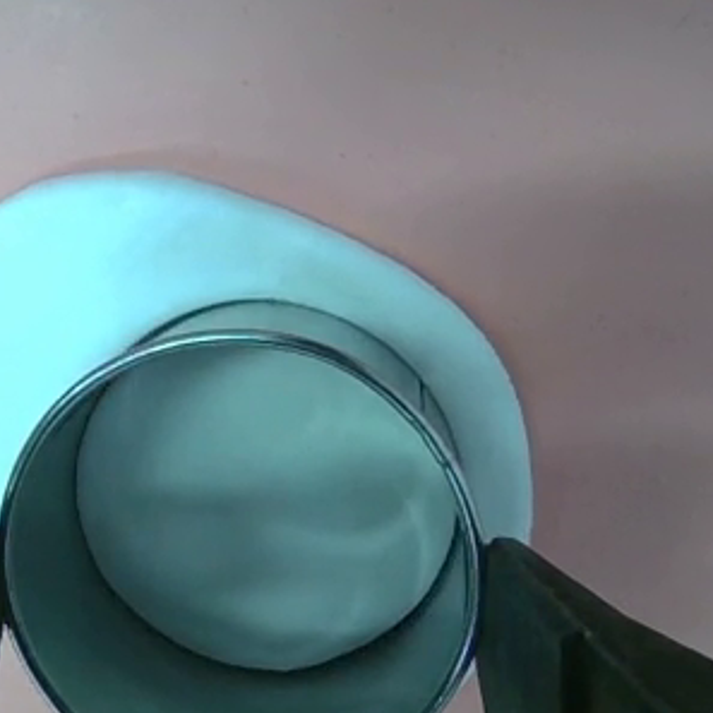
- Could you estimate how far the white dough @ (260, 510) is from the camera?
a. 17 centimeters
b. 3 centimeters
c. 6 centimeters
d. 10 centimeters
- a
